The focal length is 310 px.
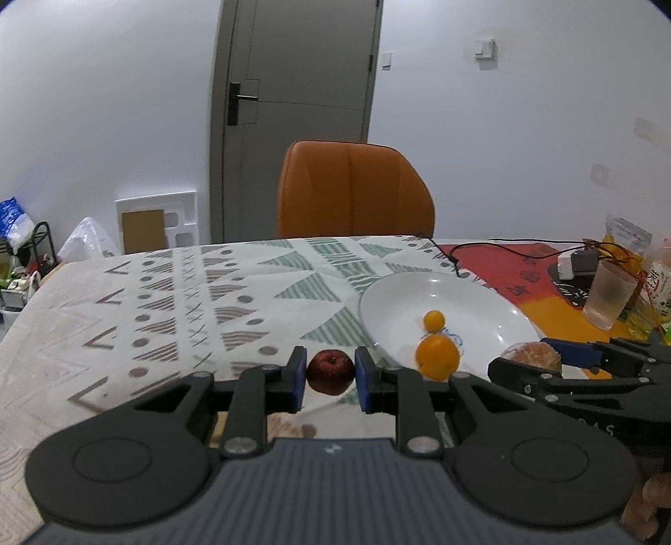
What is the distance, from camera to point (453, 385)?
3.50 inches

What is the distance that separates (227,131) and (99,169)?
72.0cm

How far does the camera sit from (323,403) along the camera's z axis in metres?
0.242

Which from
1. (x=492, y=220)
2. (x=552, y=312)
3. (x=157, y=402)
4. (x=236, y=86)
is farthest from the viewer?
(x=236, y=86)

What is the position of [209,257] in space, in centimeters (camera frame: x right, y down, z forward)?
(-18.6, -3.4, 44.5)

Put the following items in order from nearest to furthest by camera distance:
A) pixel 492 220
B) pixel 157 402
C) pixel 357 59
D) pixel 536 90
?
pixel 157 402
pixel 536 90
pixel 492 220
pixel 357 59

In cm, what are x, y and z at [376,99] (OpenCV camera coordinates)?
(25.0, -102.5, 155.1)

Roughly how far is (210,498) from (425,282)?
367 mm

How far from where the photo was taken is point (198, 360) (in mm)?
257

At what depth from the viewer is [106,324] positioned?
0.919 ft

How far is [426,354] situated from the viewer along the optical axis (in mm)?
262

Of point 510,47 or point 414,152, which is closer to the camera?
point 510,47

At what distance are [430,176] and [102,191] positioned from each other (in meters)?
1.637

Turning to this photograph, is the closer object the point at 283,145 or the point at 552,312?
the point at 552,312

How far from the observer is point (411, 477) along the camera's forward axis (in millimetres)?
49

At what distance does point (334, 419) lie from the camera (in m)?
0.229

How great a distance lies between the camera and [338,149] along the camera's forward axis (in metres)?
0.799

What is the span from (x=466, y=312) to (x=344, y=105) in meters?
1.571

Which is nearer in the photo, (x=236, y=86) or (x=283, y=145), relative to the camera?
(x=236, y=86)

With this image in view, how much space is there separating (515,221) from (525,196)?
0.313 ft

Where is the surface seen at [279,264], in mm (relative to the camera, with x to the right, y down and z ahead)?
(-74, -22, 437)

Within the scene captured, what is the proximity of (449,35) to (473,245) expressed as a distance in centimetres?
101.8

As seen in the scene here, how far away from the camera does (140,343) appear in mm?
267
